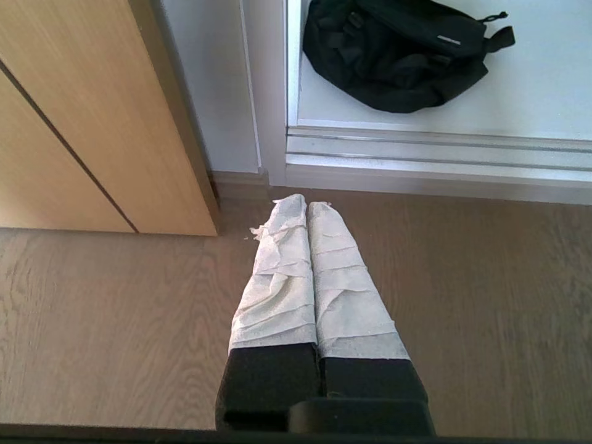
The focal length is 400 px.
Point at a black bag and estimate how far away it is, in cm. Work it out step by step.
Location: (399, 50)
Opposite edges: (307, 56), (485, 56)
Span in pixels = 485 - 307 = 178 px
Real span ~ 34.9 cm
Distance = focal length * real span / span in pixels = 400 * 34.9 / 178 = 78.4 cm
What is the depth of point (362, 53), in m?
0.779
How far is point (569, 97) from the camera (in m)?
0.800
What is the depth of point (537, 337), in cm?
68.6
